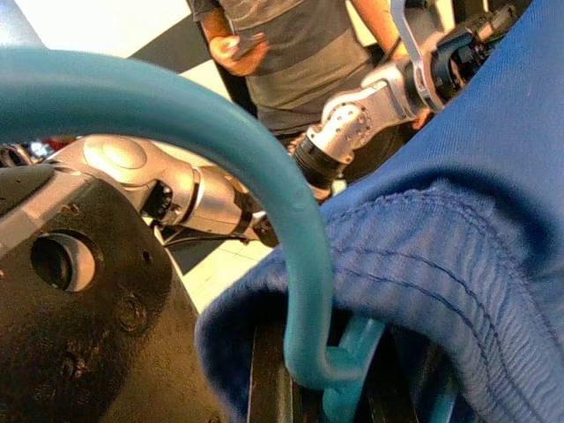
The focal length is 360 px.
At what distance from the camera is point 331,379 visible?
0.061 meters

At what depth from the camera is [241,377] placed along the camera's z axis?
0.081 metres

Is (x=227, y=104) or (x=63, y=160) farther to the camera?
(x=63, y=160)

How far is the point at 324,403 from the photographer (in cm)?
6.5

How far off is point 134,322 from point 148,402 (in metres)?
0.051

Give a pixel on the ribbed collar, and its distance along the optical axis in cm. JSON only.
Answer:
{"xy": [422, 256], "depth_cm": 6.8}

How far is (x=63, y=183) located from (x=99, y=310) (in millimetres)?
94

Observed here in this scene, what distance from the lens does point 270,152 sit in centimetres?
6.7

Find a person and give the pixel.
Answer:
(300, 53)

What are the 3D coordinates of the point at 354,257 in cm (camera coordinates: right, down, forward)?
(1.3, 1.0, 6.7)

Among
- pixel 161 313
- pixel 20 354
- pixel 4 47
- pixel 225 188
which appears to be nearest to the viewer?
pixel 4 47

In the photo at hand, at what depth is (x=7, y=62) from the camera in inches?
2.12

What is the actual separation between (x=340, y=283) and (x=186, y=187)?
0.987 feet

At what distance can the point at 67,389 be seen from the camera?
18.9 centimetres

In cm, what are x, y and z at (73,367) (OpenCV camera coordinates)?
(-11.6, 9.0, 19.5)

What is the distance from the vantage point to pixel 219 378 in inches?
3.17

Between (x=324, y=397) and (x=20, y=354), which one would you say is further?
(x=20, y=354)

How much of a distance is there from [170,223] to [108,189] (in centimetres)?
8.8

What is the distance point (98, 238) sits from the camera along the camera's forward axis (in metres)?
0.248
